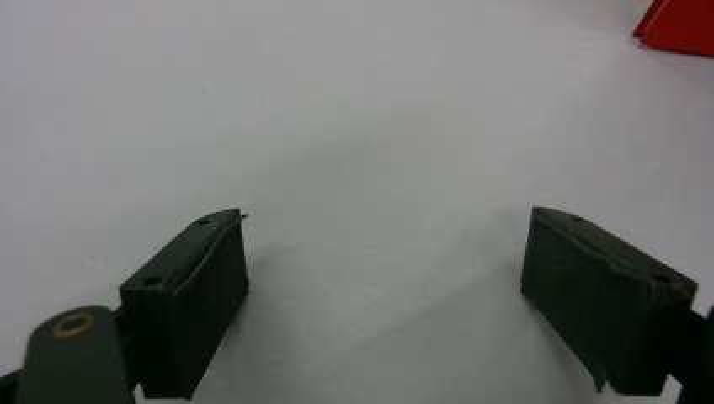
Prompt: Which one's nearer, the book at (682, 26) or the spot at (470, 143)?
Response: the spot at (470, 143)

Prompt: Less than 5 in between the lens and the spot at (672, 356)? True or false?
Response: true

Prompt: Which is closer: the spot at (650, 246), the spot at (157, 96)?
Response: the spot at (650, 246)

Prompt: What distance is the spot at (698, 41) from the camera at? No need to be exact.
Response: 6 in

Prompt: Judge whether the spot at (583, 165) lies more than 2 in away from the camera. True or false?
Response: true

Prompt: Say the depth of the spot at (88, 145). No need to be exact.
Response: 5 in

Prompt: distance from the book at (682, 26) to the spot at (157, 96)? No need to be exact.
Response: 8 in

